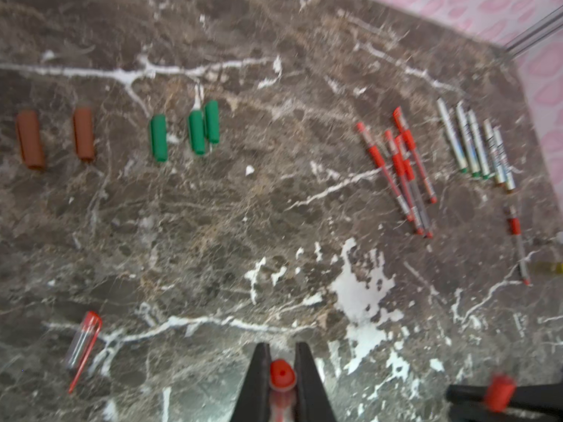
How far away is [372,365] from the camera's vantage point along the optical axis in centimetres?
29.1

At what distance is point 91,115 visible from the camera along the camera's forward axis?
22.3 centimetres

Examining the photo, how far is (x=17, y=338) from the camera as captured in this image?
0.18 m

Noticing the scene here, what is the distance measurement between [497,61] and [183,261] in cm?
79.4

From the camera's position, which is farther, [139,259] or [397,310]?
[397,310]

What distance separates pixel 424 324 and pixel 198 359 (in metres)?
0.29

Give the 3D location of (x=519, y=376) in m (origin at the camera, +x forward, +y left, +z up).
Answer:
(0.397, -0.379, -0.247)

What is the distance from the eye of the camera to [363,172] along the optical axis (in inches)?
13.60

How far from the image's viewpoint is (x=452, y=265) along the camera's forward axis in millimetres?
384

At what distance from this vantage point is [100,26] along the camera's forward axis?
0.24 meters

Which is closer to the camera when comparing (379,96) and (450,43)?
(379,96)

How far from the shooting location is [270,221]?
0.899 feet

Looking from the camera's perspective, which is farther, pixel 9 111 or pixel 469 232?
pixel 469 232

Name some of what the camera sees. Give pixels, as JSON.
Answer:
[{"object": "clear cap", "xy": [282, 374]}]

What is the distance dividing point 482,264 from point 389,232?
207mm

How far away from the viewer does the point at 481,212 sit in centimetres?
44.4

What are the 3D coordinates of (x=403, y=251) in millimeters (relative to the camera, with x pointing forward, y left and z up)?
(347, -168, -53)

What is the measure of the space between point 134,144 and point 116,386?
0.624ft
